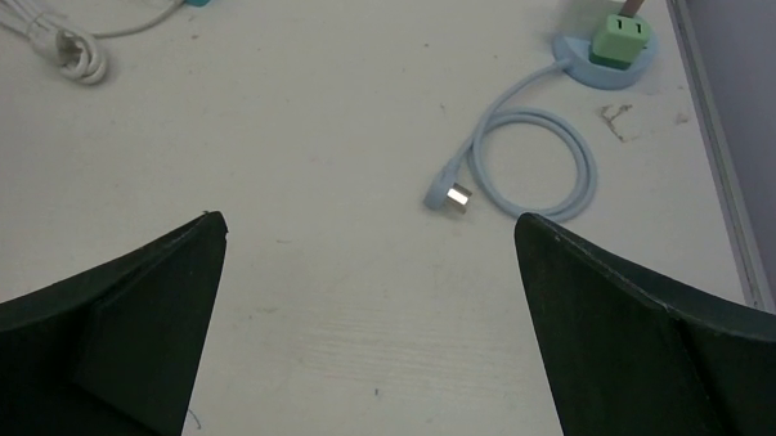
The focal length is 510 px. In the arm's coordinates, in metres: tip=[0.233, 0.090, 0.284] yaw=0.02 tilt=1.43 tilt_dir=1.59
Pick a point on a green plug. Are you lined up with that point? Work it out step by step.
Green plug: pixel (619, 40)
Spot straight below the gripper: (360, 376)
Offset right in the picture ≈ 0.239 m
Offset up in the picture ≈ 0.286 m
Picture right, in the arm's axes = (cos(yaw), sin(yaw)) = (cos(0.02), sin(0.02)) = (1.000, 0.020)
Picture up, in the arm's axes = (-sin(yaw), cos(yaw)) = (-0.020, 1.000)
Move = offset right × picture right + offset up × picture up = 0.239 × (1.000, 0.020) + 0.286 × (-0.020, 1.000) = (0.233, 0.291) m
Target = tip + move = (0.233, 0.090) + (0.233, 0.291) = (0.466, 0.381) m
Length of the move = √(0.233² + 0.291²) = 0.373 m
Lined up (within 0.02 m)? 0.373 ≥ 0.02, so no
